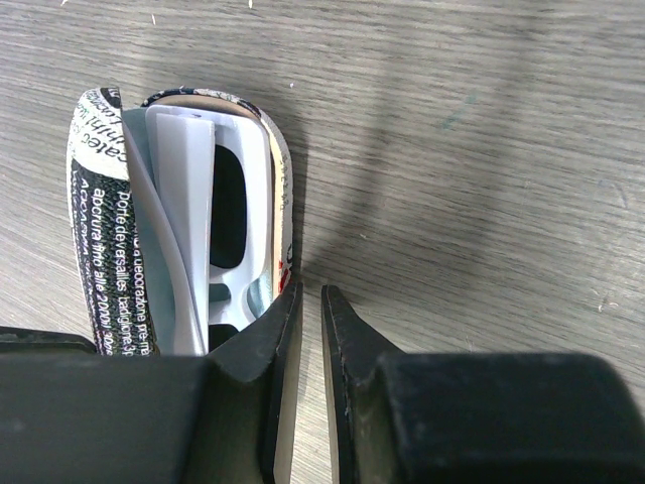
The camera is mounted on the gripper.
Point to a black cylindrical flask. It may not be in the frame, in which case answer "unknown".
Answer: unknown
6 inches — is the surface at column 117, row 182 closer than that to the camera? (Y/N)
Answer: Y.
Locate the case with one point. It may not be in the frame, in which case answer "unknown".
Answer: column 96, row 223
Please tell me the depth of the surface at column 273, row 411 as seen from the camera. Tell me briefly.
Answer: 2.9 inches, roughly.
